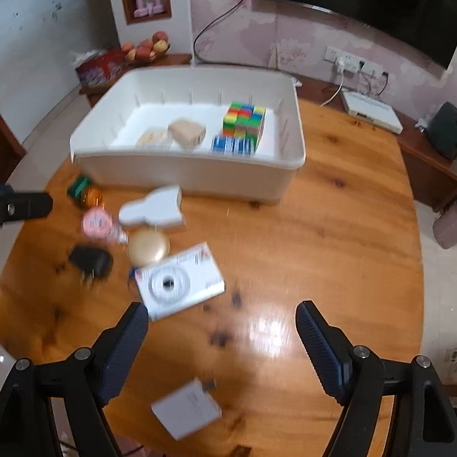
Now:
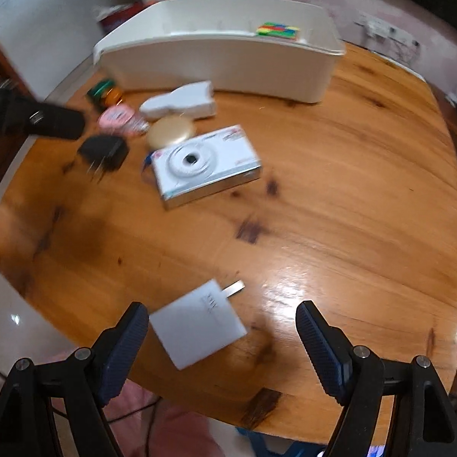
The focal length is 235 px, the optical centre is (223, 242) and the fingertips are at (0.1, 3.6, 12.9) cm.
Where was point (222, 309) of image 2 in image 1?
[203, 400]
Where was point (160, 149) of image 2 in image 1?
[141, 268]
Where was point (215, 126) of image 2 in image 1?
[186, 240]
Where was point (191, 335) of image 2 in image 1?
[182, 418]
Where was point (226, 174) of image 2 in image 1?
[197, 297]
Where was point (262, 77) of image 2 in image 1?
[228, 185]
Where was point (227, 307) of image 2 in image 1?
[206, 398]
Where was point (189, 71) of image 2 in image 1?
[160, 176]
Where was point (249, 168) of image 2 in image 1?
[217, 291]
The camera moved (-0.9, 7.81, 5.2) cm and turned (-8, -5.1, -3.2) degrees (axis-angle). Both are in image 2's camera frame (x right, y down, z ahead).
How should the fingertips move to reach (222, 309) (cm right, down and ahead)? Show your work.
In image 1: (203, 400)
Lens distortion: too large to triangulate
Estimated depth ~ 15.2 cm
Right of the camera ~ -0.1 cm
Down from the camera ~ 4.5 cm
From the fingertips = (right, down, depth) - fingertips = (-0.1, 4.5, 15.2) - (0.1, 3.6, 12.9) = (-0.2, 0.9, 2.3) cm
Would the fingertips close on that exact spot? no
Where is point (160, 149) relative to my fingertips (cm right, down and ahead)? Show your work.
In image 1: (141, 268)
Lens distortion: too large to triangulate
Estimated depth ~ 21.0 cm
Right of the camera ~ -6.1 cm
Down from the camera ~ -9.0 cm
From the fingertips = (right, down, depth) - fingertips = (-6.1, -9.0, 21.0) - (0.1, 3.6, 12.9) = (-6.2, -12.6, 8.1) cm
Would the fingertips close on that exact spot? no
